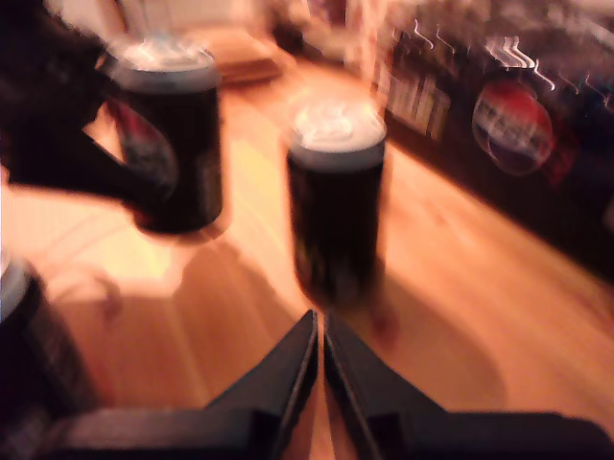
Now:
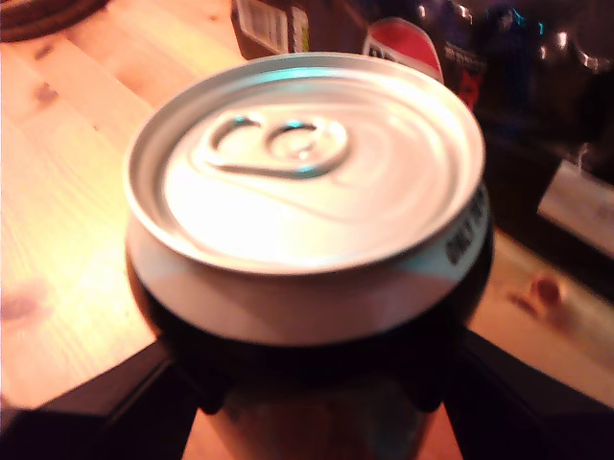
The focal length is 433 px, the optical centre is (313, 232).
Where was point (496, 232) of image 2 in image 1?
[554, 252]
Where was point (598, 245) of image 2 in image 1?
out of view
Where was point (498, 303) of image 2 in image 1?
[552, 292]
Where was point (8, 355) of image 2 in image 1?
[155, 247]
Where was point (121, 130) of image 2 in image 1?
[265, 147]
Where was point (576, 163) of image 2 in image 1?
out of view
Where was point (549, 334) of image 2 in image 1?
[594, 318]
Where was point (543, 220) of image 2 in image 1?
[595, 233]
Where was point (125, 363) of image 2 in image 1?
on the gripper
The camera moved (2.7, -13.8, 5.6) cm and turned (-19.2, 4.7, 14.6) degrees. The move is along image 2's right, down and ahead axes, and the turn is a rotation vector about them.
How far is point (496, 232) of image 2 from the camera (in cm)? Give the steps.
Same point in image 1: (554, 252)
Lens distortion: small
With the camera's turn undone = (554, 252) rotated by (19.2, -4.7, -14.6) degrees = (502, 47)
Shift in y = 47 - 232 = -185 px
Pixels from centre = 47 - 232 = -185 px
Depth = (focal length * move down - pixels from centre * move ahead) / shift = (433 * (-13.8) - (-185) * 5.6) / (-185) = (-5975.4 - (-1036)) / (-185) = -4939.4 / (-185) = 26.7 cm
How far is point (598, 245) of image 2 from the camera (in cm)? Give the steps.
Same point in image 1: out of view, so can't triangulate
Depth ≈ 21.6 cm
